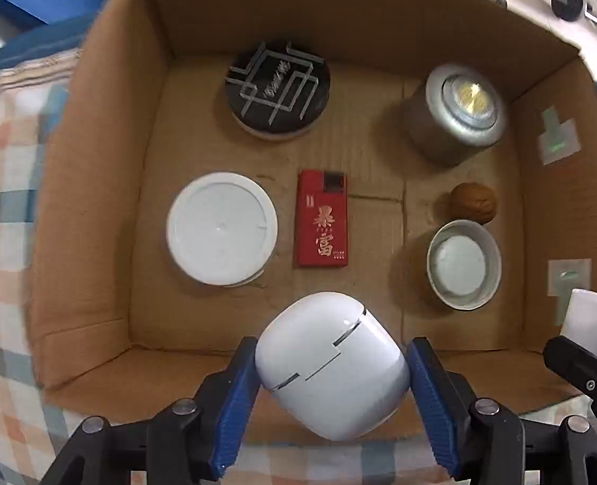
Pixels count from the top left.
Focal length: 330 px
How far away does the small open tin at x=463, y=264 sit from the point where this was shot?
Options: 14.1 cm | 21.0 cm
21.0 cm
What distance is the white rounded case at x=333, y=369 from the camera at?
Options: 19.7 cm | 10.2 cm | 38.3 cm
10.2 cm
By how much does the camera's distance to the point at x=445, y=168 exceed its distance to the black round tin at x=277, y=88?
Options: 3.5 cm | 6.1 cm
3.5 cm
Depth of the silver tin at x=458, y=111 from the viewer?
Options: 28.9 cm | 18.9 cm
18.9 cm
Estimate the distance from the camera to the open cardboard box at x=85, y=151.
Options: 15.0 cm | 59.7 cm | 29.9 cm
15.0 cm
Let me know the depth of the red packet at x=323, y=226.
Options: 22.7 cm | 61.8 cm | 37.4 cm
22.7 cm
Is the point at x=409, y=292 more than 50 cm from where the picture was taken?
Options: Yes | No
No
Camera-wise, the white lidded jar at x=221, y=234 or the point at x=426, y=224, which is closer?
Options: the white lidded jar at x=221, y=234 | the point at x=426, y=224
the white lidded jar at x=221, y=234
